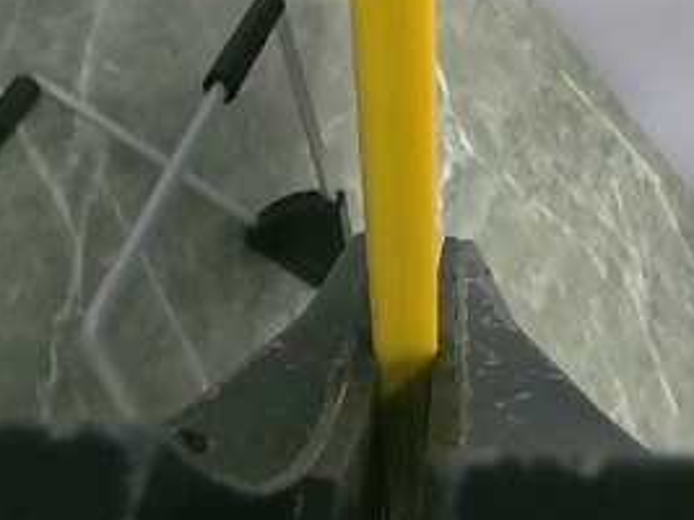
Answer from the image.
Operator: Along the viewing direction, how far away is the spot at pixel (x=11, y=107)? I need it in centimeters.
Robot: 36.4
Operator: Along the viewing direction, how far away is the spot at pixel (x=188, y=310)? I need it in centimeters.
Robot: 37.7
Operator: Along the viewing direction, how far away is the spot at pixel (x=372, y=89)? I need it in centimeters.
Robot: 8.1
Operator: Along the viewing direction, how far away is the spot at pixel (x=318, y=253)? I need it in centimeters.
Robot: 40.8
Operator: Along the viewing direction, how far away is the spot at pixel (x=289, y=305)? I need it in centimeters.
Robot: 40.8
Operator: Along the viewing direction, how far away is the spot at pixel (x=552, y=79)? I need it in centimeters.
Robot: 62.5
